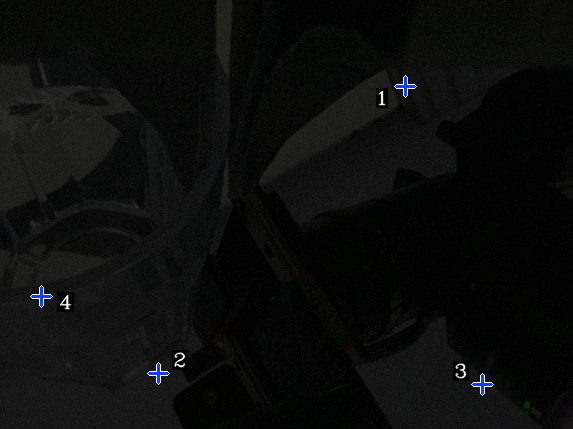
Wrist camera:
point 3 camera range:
23.2 in
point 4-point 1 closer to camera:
point 4
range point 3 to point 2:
14.0 in
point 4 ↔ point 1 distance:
27.2 in
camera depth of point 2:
29.2 in
